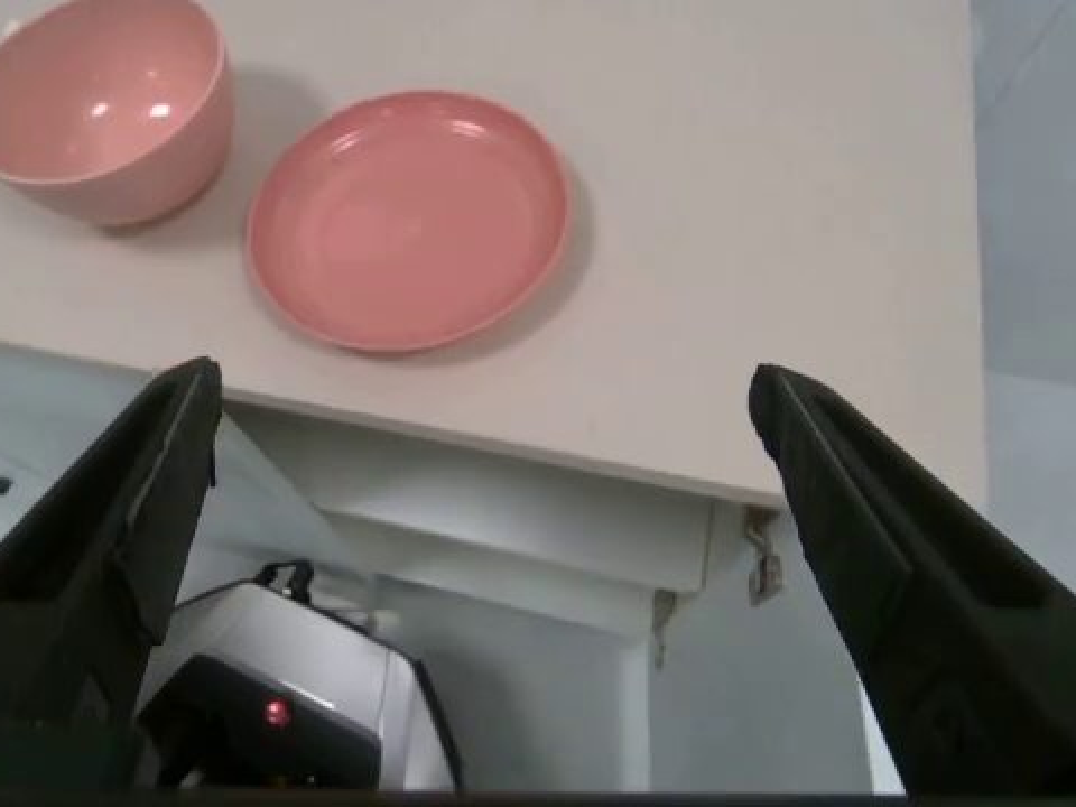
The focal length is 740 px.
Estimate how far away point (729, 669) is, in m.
0.541
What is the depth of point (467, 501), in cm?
74.4
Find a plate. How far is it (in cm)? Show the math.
Position in the image: (406, 218)
Edges: (247, 221), (568, 221)
Size in pixels = 568 - 247 = 321 px
Actual size ≈ 18.0 cm
Distance = focal length * actual size / size in pixels = 740 * 18.0 / 321 = 41.5 cm
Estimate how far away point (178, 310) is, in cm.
42.6
